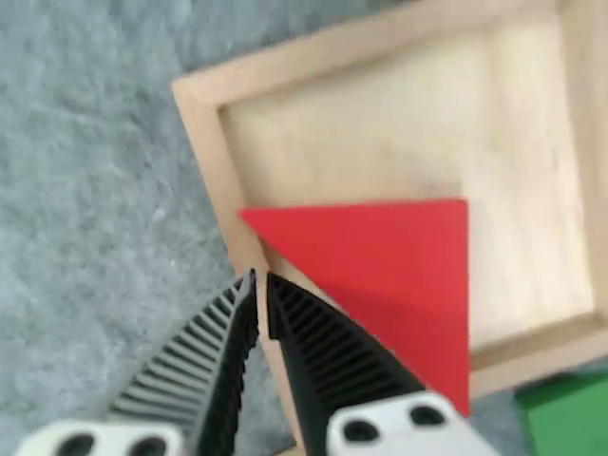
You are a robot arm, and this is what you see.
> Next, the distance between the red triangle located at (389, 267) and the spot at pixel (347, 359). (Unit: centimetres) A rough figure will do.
4 cm.
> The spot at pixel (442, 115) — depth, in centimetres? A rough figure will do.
13 cm.
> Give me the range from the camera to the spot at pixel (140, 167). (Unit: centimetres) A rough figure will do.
13 cm.
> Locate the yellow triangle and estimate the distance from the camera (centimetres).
Yellow triangle not visible.
